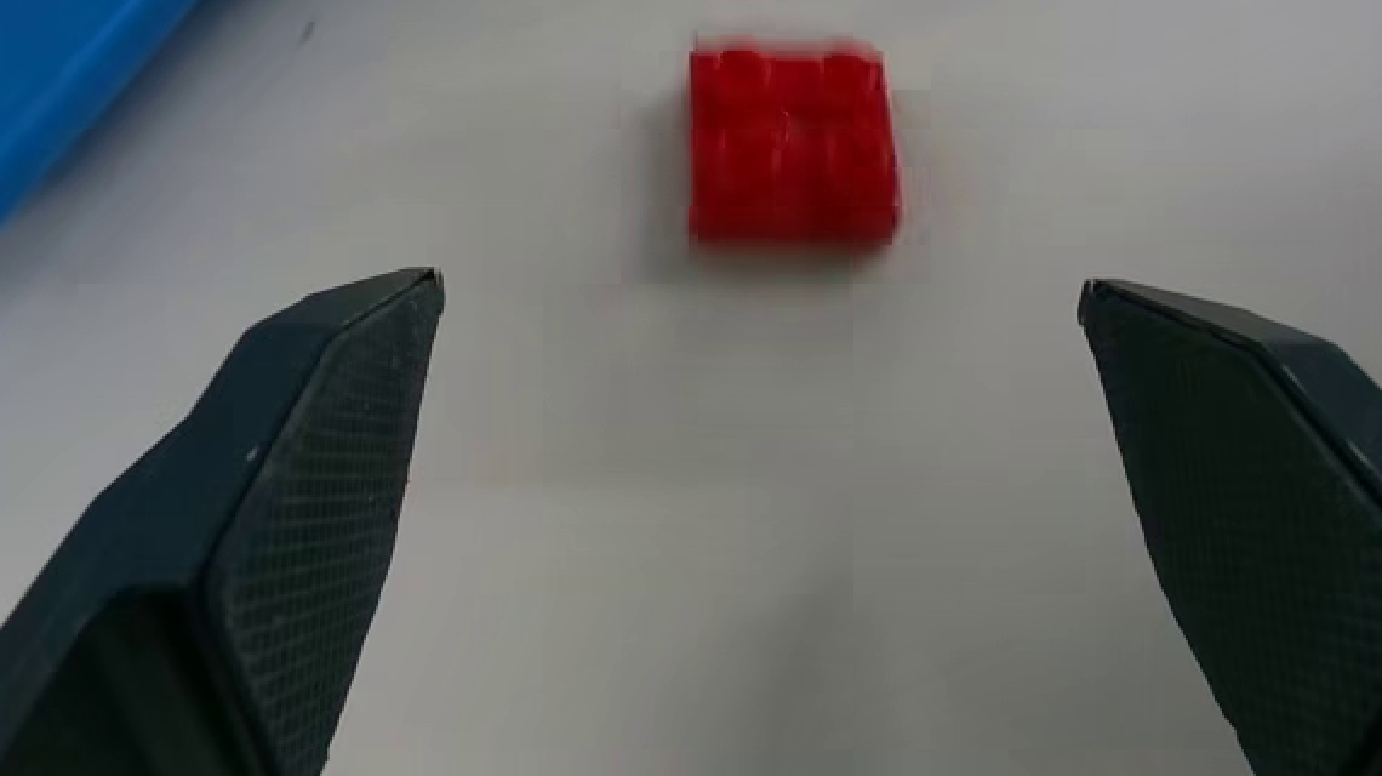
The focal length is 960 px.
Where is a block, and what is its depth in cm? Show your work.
Pixel: (791, 146)
Endpoints: (689, 147), (895, 147)
Apparent size = 895 - 689 = 206 px
True size ≈ 3.2 cm
Depth = focal length * true size / apparent size = 960 * 3.2 / 206 = 14.9 cm
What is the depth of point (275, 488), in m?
0.06
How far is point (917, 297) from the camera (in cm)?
14.6
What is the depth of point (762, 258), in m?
0.15
